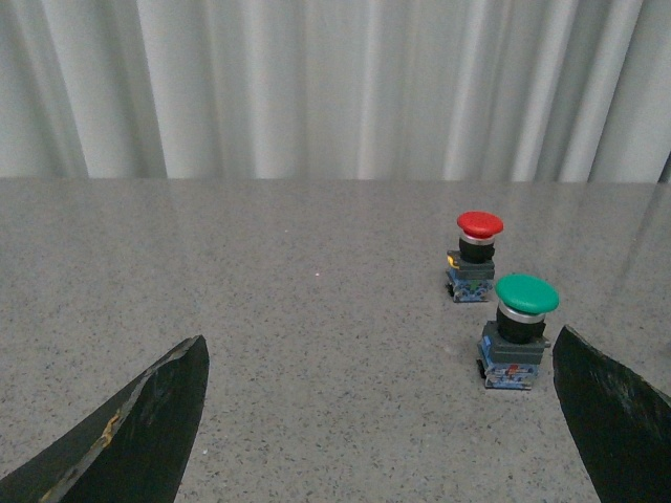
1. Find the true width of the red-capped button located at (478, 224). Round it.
The red-capped button located at (478, 224): about 4 centimeters.
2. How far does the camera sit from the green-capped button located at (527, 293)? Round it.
That's 26 centimeters.
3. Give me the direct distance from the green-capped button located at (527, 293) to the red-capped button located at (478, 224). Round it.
About 10 centimeters, straight-line.
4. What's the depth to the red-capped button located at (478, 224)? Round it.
34 centimeters, roughly.
